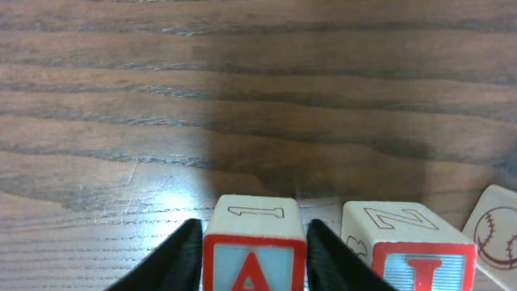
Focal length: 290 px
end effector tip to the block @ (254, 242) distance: 1.7cm
